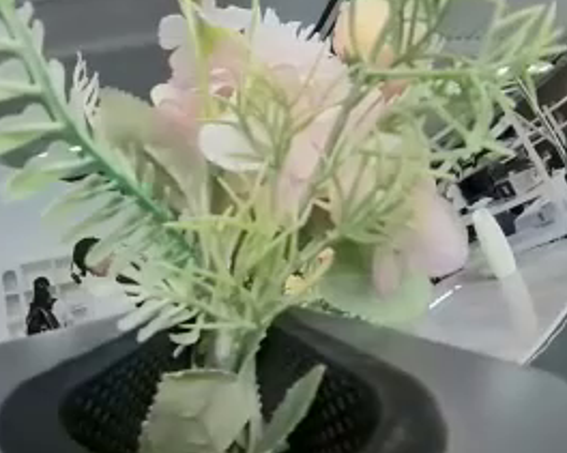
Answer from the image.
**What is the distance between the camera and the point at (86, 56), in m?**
4.810 m.

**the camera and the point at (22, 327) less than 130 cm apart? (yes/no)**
No.

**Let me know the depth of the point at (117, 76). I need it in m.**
5.562 m.

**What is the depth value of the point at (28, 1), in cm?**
326.5 cm.

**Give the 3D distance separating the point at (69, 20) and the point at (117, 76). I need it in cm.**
165.0 cm.

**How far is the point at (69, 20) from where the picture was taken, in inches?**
156.1 in.

